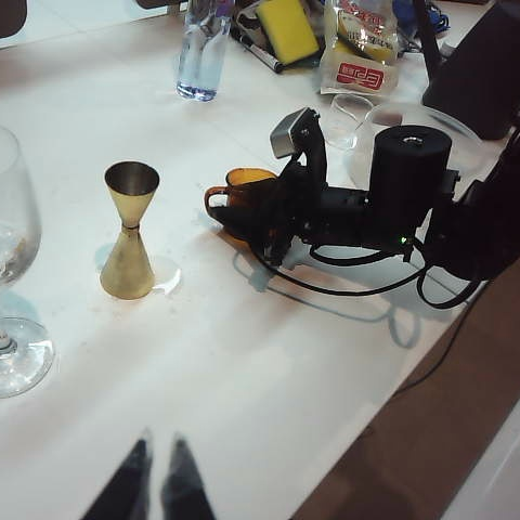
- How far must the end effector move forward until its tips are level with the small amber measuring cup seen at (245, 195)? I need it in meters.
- About 0.396 meters
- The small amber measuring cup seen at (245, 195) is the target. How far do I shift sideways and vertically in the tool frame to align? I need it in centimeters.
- Right by 4.2 centimeters, down by 10.0 centimeters
